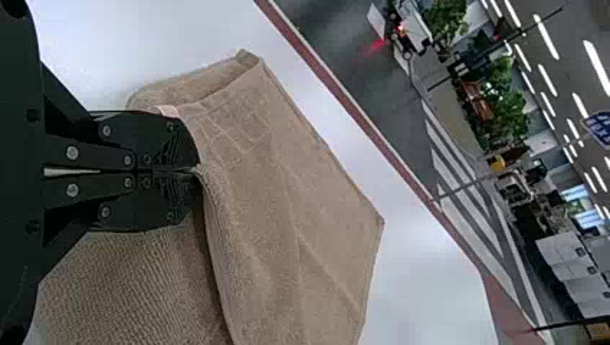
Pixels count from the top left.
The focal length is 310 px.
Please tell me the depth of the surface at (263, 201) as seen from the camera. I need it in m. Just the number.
0.327
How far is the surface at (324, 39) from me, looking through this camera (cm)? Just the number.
347.5
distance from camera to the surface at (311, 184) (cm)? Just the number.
42.0
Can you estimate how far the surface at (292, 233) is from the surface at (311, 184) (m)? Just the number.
0.100
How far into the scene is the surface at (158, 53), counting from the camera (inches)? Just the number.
13.0
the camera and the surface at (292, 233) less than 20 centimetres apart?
No
